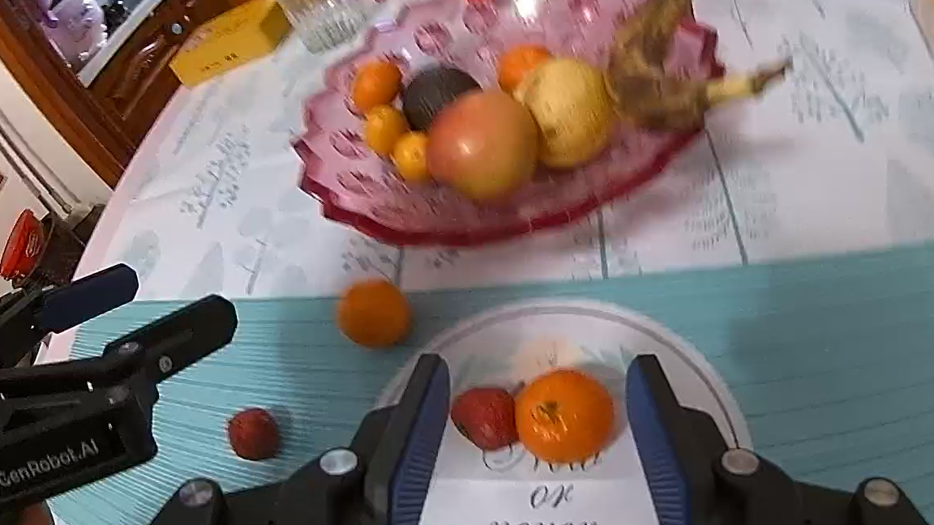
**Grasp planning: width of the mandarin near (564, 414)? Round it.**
2 inches

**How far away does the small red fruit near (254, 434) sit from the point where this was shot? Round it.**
9 inches

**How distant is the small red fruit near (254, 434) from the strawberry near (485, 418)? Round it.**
6 inches

